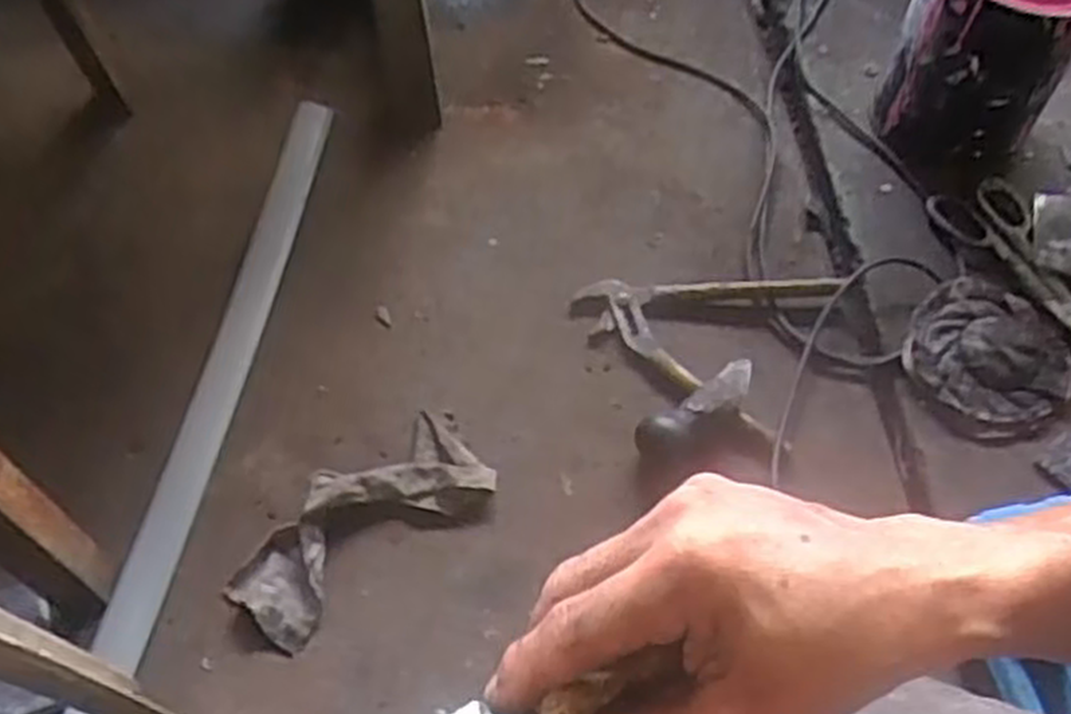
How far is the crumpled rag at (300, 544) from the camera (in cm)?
81.8
